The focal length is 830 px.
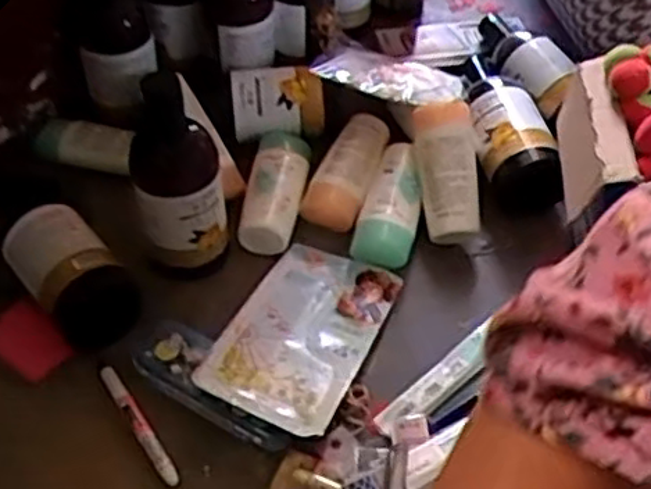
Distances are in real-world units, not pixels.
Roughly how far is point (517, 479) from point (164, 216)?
1.257ft

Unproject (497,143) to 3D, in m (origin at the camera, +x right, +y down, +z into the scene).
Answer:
(0.146, -0.085, 0.702)

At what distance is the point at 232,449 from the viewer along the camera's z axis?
0.569 m

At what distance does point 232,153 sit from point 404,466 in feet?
1.013

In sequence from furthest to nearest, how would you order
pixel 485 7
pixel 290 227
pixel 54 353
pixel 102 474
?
pixel 485 7 → pixel 290 227 → pixel 54 353 → pixel 102 474

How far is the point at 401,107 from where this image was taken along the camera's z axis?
717 mm

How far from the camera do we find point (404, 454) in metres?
0.534

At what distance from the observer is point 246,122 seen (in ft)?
2.370

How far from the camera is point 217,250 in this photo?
0.642m

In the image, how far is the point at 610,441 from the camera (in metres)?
0.253

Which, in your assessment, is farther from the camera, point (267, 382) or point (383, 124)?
point (383, 124)

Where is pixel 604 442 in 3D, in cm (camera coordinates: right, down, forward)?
(8.6, 6.1, 25.5)

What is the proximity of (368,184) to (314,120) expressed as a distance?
0.080 m

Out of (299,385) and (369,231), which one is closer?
(299,385)

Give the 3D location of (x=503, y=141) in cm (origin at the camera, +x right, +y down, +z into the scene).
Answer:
(15.0, -8.7, 70.0)

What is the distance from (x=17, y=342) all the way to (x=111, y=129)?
0.214 meters

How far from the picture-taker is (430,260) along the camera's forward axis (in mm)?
674

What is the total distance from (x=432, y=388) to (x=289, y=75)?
0.295m

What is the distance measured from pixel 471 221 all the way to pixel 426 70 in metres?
0.190

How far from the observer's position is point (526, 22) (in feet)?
2.939

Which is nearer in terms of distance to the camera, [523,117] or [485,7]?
[523,117]

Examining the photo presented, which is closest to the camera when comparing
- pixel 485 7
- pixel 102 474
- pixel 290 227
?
pixel 102 474

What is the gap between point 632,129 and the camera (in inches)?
23.64
